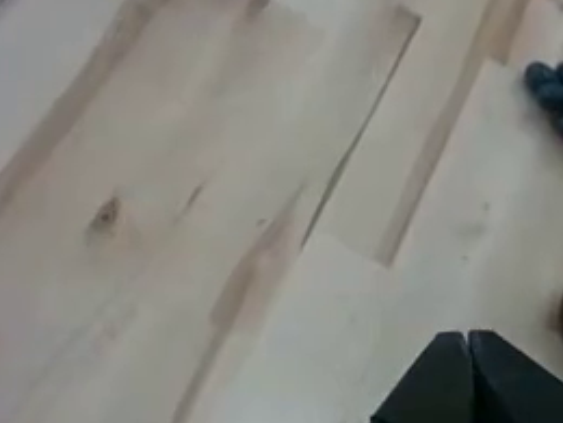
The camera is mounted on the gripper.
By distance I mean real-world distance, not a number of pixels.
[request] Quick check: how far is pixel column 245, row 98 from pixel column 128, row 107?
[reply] Roughly 57 millimetres.
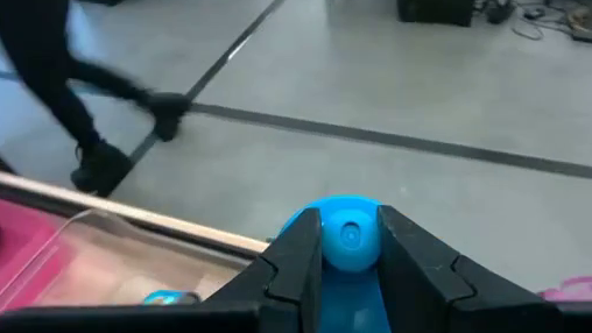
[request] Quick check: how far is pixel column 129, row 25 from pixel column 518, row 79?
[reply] Roughly 2669 millimetres.
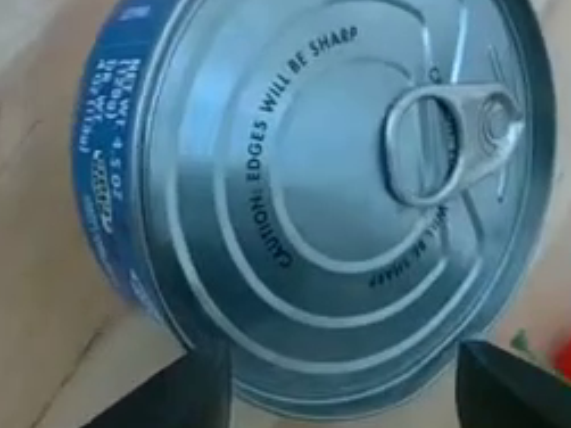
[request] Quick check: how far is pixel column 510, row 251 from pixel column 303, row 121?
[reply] Roughly 50 millimetres.
